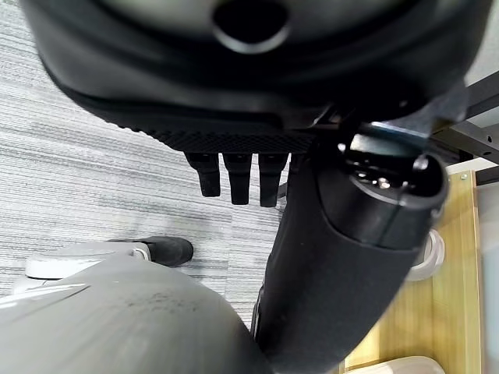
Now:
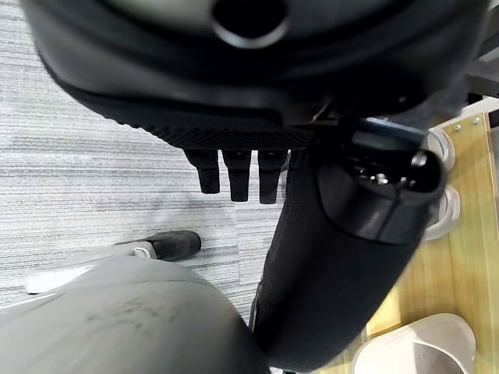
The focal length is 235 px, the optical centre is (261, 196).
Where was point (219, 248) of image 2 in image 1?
[210, 261]
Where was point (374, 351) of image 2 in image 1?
out of view
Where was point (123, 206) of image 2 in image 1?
[124, 204]
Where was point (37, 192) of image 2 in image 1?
[43, 178]
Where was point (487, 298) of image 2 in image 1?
[463, 346]
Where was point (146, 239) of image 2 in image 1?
[141, 240]
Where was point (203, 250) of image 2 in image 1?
[193, 260]
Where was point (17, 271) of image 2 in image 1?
[5, 251]
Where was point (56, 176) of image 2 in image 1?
[66, 165]
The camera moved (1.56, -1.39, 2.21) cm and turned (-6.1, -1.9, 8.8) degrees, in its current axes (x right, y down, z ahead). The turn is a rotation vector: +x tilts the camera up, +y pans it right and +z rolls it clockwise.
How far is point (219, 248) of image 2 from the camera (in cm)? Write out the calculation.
In image 1: (210, 261)
Lens distortion: small
Corrected for the turn = (210, 261) rotated by (6.1, 1.9, -8.8) degrees = (228, 241)
Shift in x = 228 - 219 = 9 px, too small to triangulate
Depth by eye ≈ 56.3 cm
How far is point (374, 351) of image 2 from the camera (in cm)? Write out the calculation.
In image 1: out of view, so can't triangulate
Depth by eye ≈ 34.1 cm
